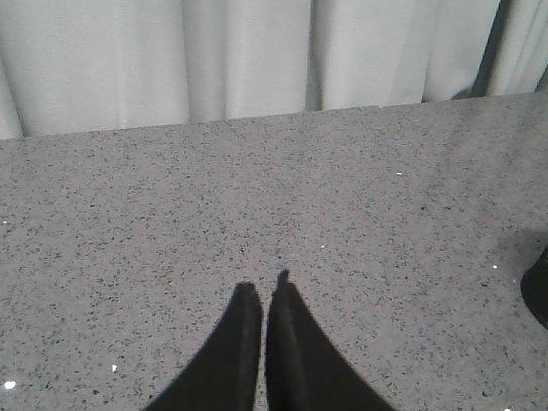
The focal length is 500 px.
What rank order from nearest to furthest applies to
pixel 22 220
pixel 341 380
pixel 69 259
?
pixel 341 380 < pixel 69 259 < pixel 22 220

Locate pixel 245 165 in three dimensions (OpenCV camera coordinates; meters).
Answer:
(-0.027, -0.038, 0.471)

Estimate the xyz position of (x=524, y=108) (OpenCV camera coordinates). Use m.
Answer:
(0.306, -0.119, 0.611)

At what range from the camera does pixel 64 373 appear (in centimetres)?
30.0

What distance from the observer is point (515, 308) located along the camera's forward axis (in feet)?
1.210

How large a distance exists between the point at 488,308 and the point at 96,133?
1.242 feet

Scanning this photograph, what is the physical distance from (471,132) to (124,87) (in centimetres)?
37.6

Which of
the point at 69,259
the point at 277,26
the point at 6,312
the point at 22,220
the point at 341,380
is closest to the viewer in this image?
the point at 341,380

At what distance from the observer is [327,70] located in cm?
54.4

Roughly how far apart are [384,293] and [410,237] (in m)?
0.069

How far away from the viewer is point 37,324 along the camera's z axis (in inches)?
12.66

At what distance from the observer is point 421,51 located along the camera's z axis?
0.553 m

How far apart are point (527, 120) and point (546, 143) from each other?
4.7cm

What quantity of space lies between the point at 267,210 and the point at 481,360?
0.193m

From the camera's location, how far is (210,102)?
1.746 feet

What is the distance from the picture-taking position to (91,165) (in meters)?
0.448

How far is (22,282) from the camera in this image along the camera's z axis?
0.345 m

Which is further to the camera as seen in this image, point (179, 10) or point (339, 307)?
point (179, 10)

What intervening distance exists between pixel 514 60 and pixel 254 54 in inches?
13.54

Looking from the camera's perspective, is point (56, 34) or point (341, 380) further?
point (56, 34)

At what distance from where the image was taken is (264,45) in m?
0.492

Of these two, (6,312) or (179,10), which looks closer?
(6,312)

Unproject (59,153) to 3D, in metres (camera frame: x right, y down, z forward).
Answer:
(-0.197, -0.048, 0.455)
